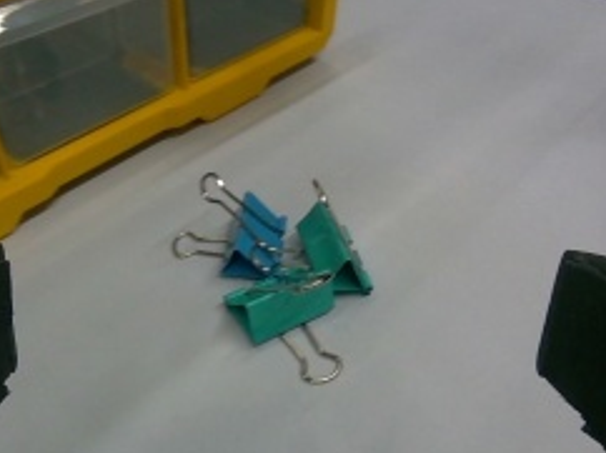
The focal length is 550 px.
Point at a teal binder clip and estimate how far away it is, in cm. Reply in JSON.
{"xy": [329, 251], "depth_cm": 24.4}
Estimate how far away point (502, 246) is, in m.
0.274
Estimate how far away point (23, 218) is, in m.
0.291
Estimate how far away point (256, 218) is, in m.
0.264
